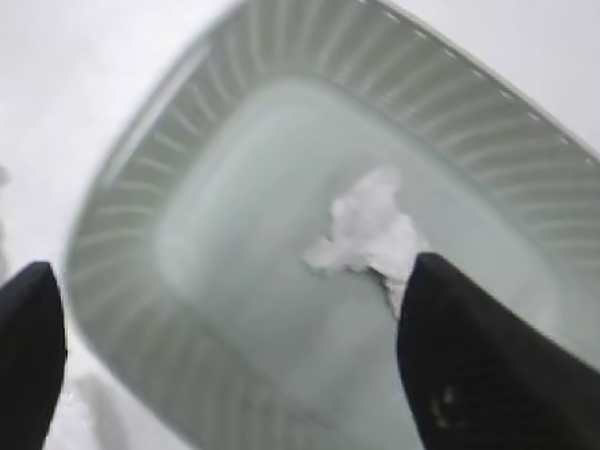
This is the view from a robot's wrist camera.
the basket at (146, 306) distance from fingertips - 16.0 centimeters.
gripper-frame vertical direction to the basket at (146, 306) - Down.
